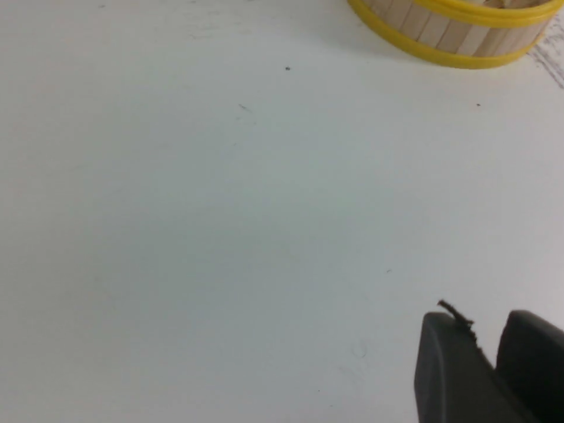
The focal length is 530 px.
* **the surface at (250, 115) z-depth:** 44.3 centimetres
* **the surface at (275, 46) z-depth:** 48.5 centimetres
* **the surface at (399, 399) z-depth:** 35.0 centimetres
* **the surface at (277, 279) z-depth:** 37.6 centimetres
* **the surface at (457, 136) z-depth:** 47.0 centimetres
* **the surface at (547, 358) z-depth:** 9.7 centimetres
